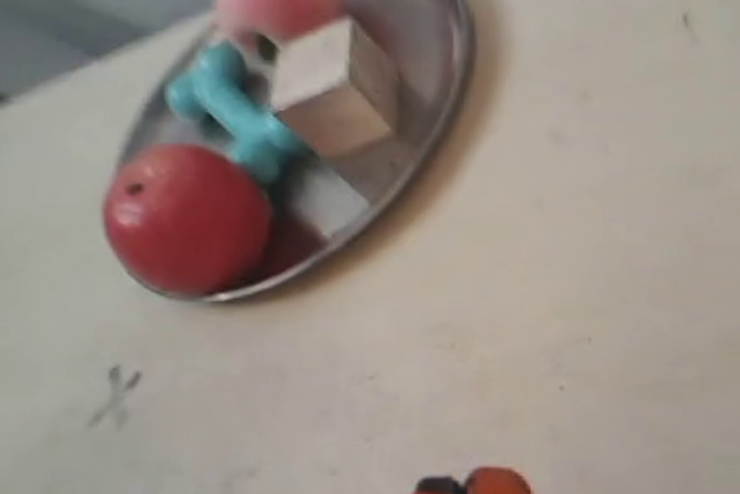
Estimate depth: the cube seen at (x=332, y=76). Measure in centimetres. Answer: The camera is 43.3 centimetres from the cube seen at (x=332, y=76).
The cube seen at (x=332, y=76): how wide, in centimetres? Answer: About 7.2 centimetres, judging by the image.
